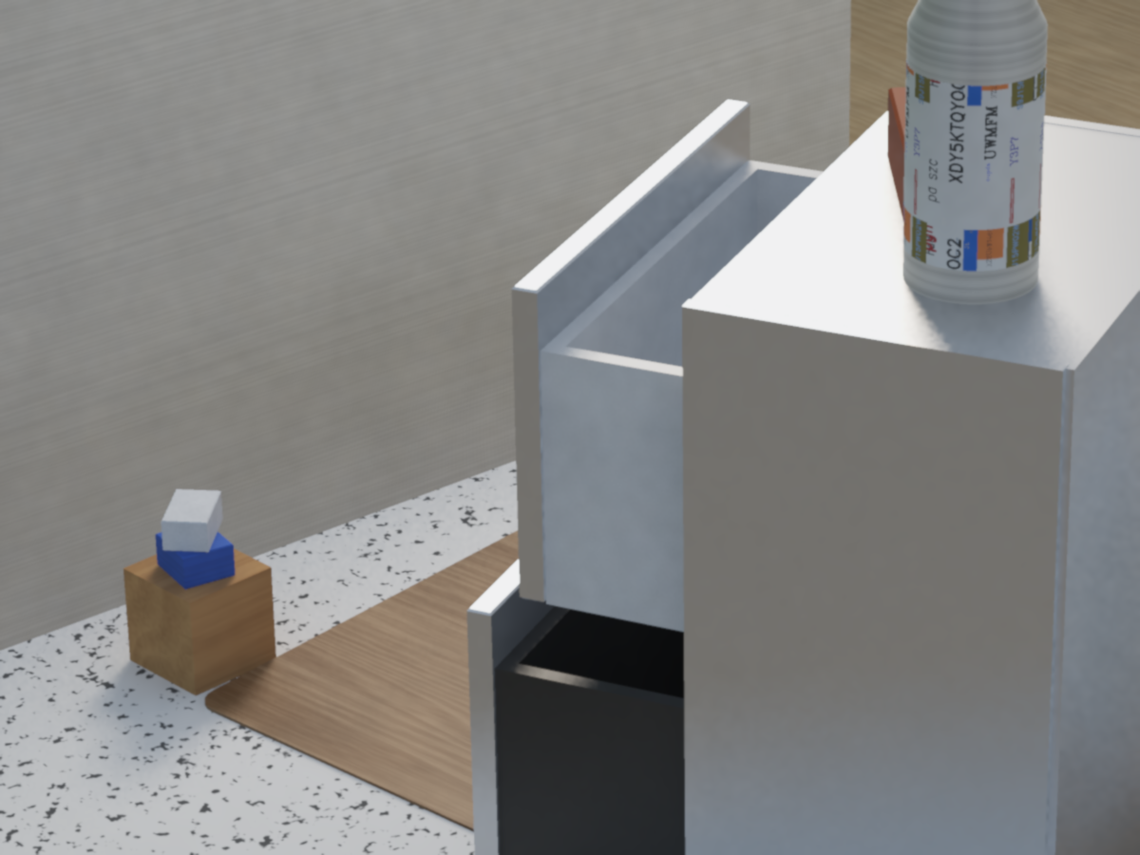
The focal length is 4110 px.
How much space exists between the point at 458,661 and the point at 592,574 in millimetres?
329

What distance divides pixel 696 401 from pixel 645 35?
839 mm

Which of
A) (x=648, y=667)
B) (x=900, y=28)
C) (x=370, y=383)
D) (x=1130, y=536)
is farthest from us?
(x=900, y=28)

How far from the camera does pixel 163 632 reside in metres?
2.090

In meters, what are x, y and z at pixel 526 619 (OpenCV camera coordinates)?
(-0.020, 0.087, 1.861)

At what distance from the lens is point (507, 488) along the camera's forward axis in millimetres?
2292

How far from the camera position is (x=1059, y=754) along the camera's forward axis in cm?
171.9

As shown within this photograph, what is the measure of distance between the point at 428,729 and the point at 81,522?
39.7 centimetres

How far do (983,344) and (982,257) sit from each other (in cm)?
4.5

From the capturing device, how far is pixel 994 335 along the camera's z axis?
1671 mm

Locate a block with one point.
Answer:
(198,562)

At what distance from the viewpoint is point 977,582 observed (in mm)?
1696

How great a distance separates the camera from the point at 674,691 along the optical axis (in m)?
2.028

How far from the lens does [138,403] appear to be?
2.369m

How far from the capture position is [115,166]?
2302 millimetres

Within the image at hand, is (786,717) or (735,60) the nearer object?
(786,717)

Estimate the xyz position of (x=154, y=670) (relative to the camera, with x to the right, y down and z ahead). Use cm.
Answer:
(-21.3, 12.4, 210.8)
